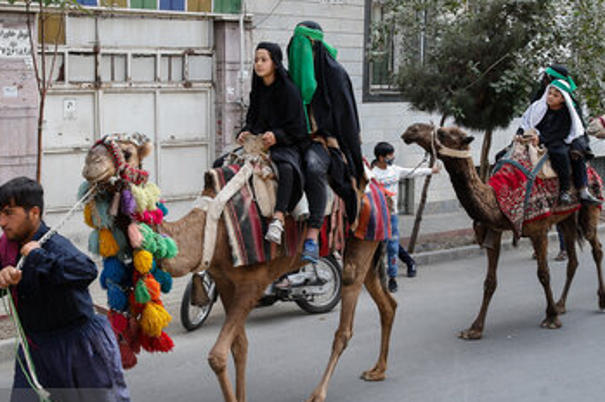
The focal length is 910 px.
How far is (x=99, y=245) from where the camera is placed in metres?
5.27

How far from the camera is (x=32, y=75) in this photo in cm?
1207

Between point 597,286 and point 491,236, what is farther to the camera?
point 597,286

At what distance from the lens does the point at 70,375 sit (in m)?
4.76

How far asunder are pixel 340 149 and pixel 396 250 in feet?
15.3

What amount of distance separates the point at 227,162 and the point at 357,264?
134cm

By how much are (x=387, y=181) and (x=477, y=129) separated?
3.20 metres

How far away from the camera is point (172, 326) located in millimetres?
9393

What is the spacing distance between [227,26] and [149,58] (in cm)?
139

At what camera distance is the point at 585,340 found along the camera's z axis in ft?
29.4

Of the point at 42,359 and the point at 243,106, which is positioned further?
the point at 243,106

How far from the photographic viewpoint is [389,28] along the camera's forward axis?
14.0 m

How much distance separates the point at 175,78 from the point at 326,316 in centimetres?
534

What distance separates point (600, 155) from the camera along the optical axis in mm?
21307

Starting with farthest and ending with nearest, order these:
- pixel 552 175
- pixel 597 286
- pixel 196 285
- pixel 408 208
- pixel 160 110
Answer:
pixel 408 208 > pixel 160 110 > pixel 597 286 > pixel 552 175 > pixel 196 285

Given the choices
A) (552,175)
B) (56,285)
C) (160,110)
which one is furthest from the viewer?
(160,110)

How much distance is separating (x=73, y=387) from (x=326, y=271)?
18.1ft

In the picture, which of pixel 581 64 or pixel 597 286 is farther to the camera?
pixel 581 64

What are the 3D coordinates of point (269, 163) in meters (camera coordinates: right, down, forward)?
(-0.23, -0.25, 6.22)

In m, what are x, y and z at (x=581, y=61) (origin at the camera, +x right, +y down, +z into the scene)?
(4.12, -2.06, 13.71)

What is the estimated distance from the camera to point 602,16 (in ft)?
44.8

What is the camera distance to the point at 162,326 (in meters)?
5.26

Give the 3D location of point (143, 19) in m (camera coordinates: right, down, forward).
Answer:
(-2.31, -2.62, 13.20)
